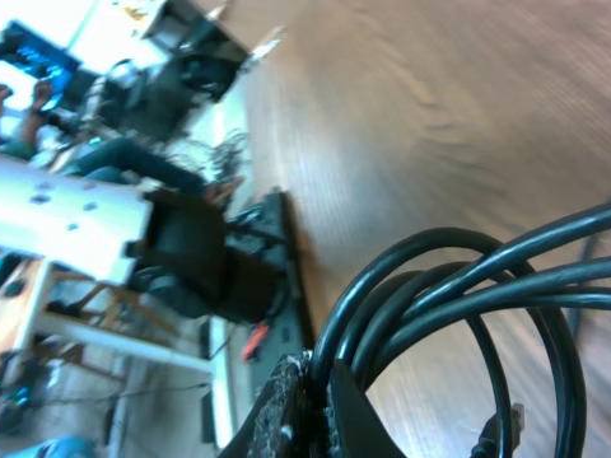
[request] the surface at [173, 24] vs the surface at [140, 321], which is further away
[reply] The surface at [173, 24]
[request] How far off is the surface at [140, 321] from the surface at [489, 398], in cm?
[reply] 228.6 cm
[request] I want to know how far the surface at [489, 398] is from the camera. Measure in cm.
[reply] 25.0 cm
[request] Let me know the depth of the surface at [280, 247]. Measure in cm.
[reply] 43.2 cm
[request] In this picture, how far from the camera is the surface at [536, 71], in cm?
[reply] 32.6 cm
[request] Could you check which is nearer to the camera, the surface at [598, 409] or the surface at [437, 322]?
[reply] The surface at [437, 322]
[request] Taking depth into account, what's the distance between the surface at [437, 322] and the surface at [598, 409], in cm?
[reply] 18.4 cm
